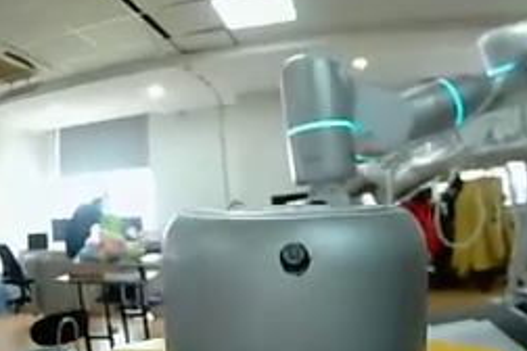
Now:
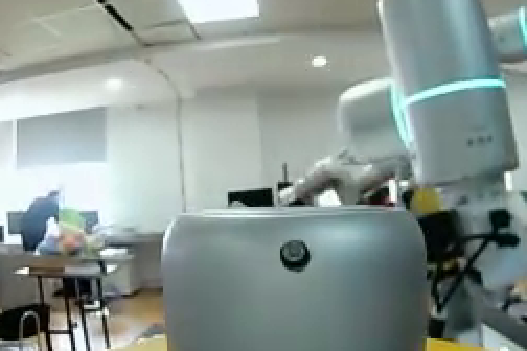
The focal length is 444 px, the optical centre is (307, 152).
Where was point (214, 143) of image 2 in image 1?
[258, 147]
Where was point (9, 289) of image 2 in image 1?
[51, 295]
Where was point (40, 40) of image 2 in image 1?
[79, 51]
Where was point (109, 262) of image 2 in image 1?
[150, 268]
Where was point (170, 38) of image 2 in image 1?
[208, 45]
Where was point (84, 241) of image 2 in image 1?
[125, 247]
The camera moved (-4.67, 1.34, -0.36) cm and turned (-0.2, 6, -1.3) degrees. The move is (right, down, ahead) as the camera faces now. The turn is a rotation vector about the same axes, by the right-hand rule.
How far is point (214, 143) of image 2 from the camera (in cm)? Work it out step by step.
Match in image 1: (258, 147)
Lens distortion: small
Corrected for the turn = (258, 147) rotated by (0.2, -6, 1.3) degrees = (210, 144)
Disparity in x = 210 − 214 = -4 px, too small to triangulate
Depth ≈ 511.6 cm
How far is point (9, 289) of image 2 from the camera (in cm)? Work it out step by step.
Match in image 1: (51, 295)
Lens distortion: too large to triangulate
Depth ≈ 358.5 cm
